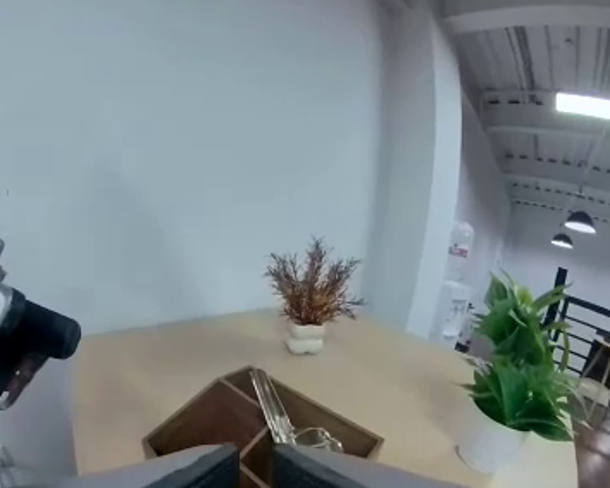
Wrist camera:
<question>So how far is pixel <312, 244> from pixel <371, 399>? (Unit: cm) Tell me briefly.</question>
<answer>Around 76.4 centimeters, point to point.</answer>
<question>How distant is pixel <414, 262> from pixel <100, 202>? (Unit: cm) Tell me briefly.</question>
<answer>Approximately 140.5 centimeters.</answer>
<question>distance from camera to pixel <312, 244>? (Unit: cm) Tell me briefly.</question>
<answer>It's roughly 114.7 centimeters from the lens.</answer>
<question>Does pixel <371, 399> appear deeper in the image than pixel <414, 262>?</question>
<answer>No</answer>
